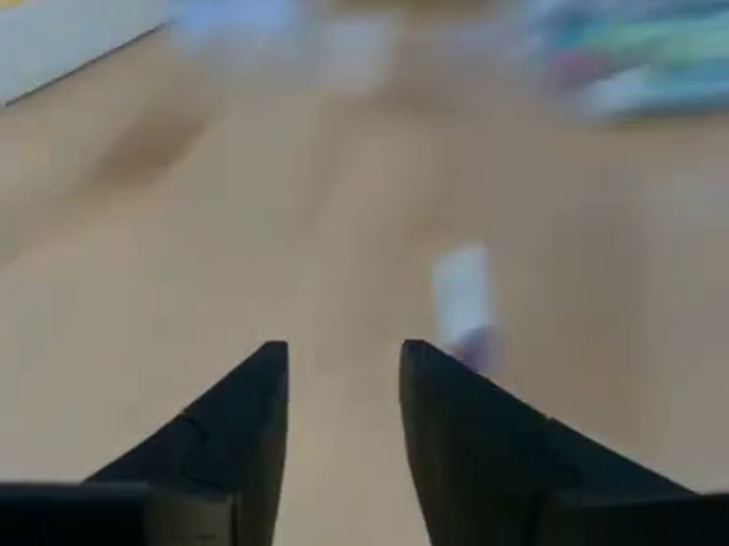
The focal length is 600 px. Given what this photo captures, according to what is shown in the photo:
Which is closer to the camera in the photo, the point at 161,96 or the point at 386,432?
the point at 386,432

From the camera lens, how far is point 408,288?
26.5 cm

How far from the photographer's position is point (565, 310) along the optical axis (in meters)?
0.26

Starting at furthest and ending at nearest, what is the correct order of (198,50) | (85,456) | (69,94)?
(198,50)
(69,94)
(85,456)

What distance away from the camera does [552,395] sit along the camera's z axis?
0.23 metres

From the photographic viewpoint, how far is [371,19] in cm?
45.6

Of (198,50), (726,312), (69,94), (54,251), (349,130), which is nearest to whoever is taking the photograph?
(726,312)

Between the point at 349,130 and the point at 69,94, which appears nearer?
the point at 349,130

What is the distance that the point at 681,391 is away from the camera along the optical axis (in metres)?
0.23

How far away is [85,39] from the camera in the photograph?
38.8cm

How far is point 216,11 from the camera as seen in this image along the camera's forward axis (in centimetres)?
47.7

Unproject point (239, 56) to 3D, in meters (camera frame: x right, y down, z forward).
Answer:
(-0.091, -0.156, 0.421)

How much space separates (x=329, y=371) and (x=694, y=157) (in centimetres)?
22.9

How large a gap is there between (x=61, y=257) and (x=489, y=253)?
0.672 ft

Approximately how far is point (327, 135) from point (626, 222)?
16.3cm

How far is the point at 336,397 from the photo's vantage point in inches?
8.90

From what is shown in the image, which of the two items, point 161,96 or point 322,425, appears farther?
point 161,96

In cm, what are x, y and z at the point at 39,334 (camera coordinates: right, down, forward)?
(-14.2, 2.7, 24.6)

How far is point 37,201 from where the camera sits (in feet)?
1.01

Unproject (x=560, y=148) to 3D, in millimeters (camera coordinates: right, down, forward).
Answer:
(104, -67, 336)

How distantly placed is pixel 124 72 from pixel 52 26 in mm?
57

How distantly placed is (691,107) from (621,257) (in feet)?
0.45

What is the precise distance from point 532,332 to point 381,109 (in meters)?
0.18
